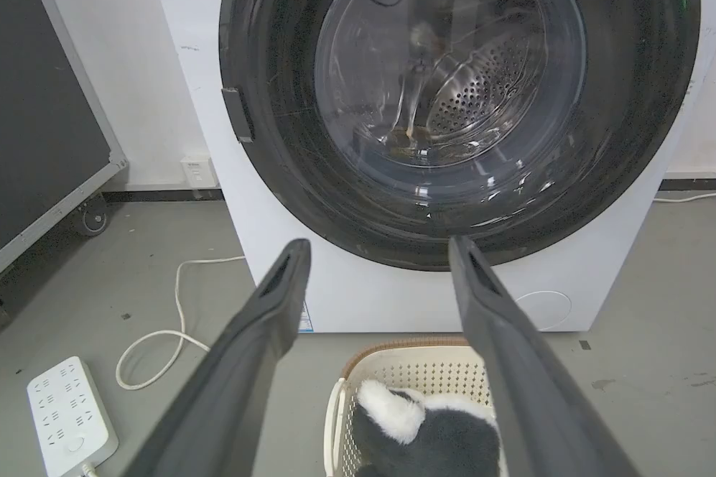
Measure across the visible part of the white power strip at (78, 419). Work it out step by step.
Physical size ≈ 10.7 cm
Opposite edges: (38, 437), (104, 409)
Size in pixels = √((104 - 38)² + (437 - 409)²) = 72 px
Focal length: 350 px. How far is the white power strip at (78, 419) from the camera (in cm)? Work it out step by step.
Depth = focal length · physical size / size in pixels = 350 · 10.7 / 72 = 52.0 cm
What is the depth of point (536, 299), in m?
0.607
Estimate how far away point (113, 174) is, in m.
1.051
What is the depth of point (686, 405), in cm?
56.8
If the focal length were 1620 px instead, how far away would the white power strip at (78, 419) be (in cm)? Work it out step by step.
Depth = focal length · physical size / size in pixels = 1620 · 10.7 / 72 = 240.8 cm
